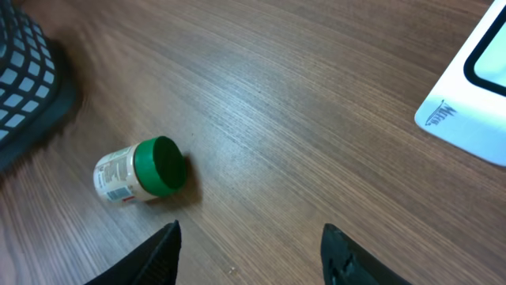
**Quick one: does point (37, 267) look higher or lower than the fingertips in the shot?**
lower

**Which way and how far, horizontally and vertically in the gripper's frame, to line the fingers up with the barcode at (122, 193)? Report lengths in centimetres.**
left by 14.0, down by 9.4

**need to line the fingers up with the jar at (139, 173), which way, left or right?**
left

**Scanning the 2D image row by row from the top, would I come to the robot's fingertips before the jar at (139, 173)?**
no

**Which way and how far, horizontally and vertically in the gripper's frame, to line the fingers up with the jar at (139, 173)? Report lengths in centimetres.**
left by 11.7, down by 7.0

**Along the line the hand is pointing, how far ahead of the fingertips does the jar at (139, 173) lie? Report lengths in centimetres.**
15.6

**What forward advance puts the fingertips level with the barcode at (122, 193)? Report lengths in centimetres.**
15.6

